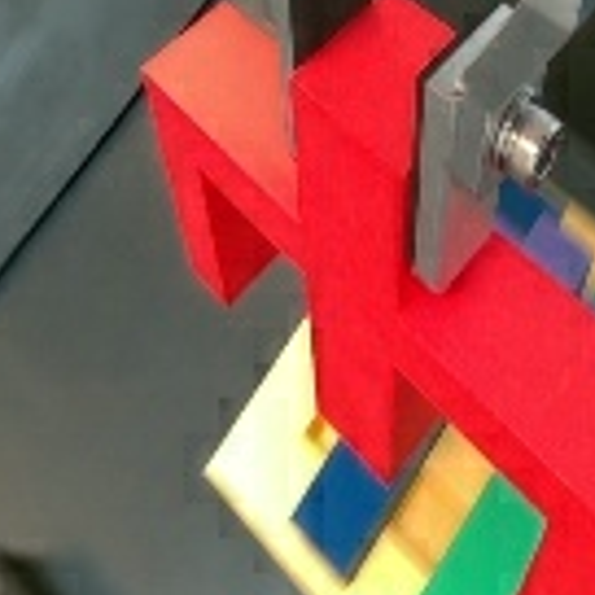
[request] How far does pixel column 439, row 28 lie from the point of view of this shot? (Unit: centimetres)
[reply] 14.1
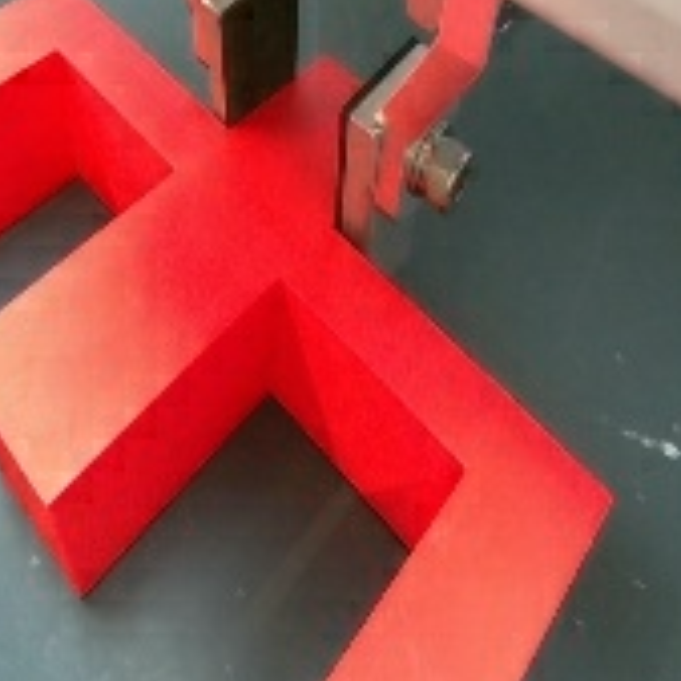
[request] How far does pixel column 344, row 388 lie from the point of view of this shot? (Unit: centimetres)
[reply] 12.6
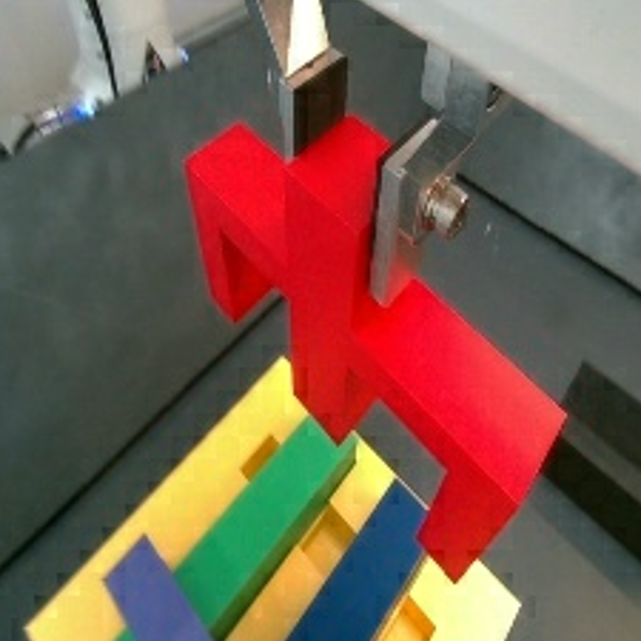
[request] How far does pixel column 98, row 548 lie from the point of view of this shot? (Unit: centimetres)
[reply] 36.5
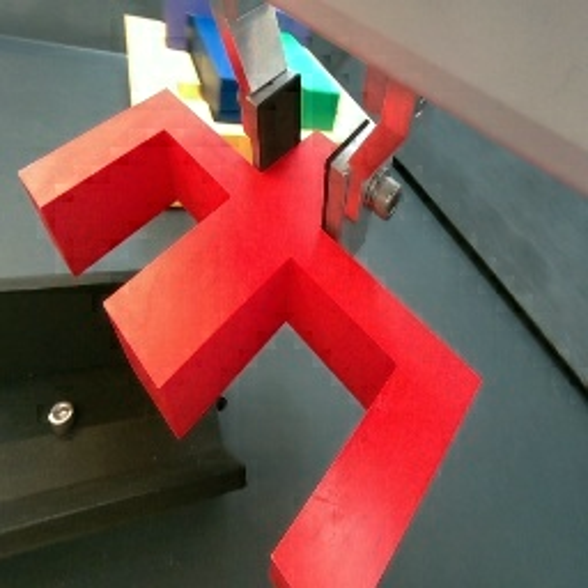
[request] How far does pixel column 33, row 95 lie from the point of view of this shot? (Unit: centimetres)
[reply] 36.3
